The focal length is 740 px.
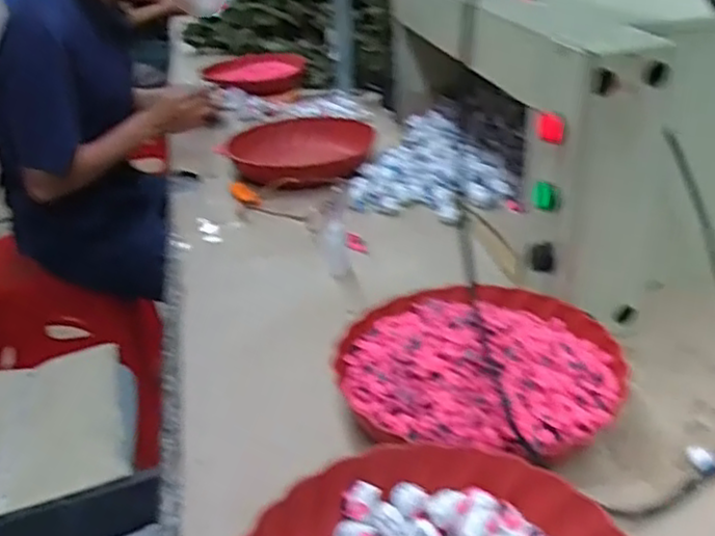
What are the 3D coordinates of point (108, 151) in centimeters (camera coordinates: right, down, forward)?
(-47.4, -22.3, 141.2)

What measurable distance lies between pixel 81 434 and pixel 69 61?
2.002ft

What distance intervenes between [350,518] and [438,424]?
0.11 m

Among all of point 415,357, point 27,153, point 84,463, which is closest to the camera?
point 415,357

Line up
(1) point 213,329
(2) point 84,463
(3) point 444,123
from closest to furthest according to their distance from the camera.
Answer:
(1) point 213,329
(2) point 84,463
(3) point 444,123

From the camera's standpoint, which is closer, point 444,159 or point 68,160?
point 444,159

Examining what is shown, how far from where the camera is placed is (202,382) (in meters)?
0.73

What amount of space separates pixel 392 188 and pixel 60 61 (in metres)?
0.60

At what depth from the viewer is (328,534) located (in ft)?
1.71

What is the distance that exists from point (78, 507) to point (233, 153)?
636mm

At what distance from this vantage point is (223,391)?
72.6 cm

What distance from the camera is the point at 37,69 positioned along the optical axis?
127.2 cm

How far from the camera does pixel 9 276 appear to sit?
1.55 meters

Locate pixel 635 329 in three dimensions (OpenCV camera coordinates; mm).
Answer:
(273, 61, 727)

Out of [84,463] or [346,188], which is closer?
[84,463]

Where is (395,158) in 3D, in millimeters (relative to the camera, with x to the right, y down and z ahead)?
(60, -173, 1167)

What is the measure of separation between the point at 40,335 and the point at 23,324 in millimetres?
75

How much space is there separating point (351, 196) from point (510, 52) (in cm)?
38.9

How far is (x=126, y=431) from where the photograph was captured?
1.07 meters

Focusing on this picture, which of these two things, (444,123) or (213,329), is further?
(444,123)

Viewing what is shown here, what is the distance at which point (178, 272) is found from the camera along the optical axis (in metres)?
0.94

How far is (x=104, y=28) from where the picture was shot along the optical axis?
1343mm

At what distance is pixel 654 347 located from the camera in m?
0.70
